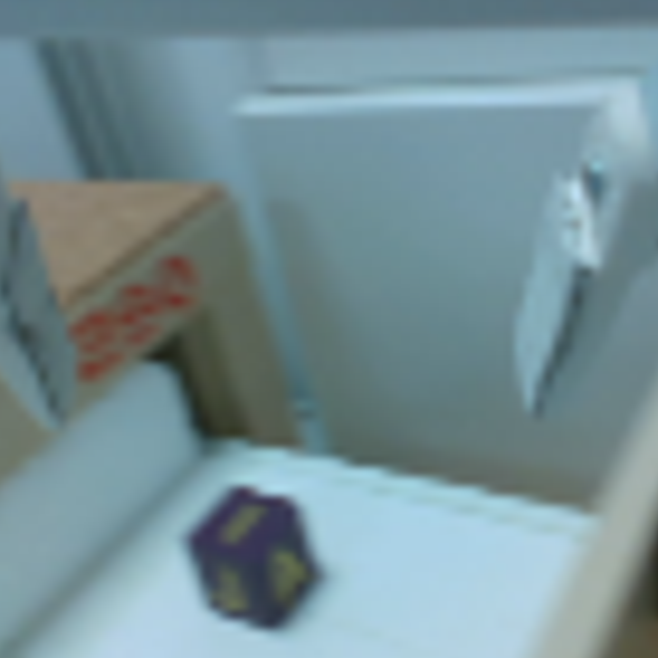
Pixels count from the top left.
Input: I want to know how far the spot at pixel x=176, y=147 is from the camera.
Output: 0.889 metres.
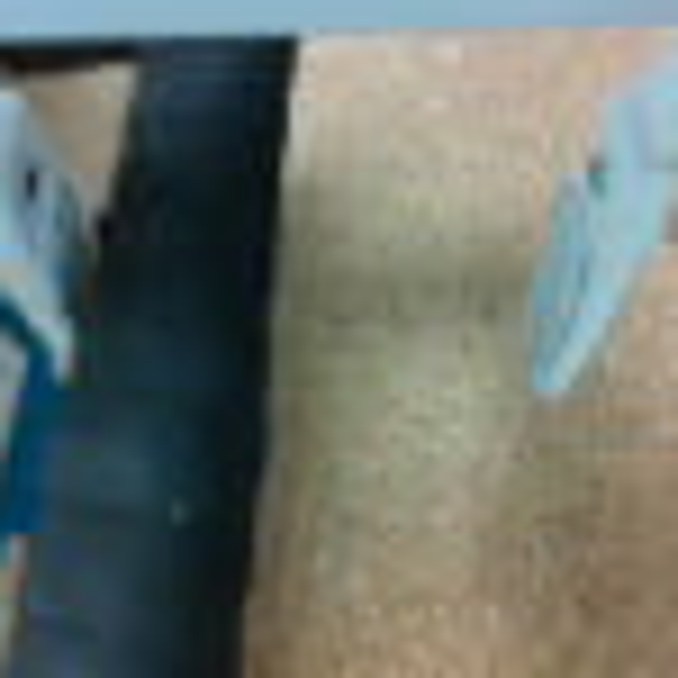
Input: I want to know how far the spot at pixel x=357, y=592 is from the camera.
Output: 0.251 metres.
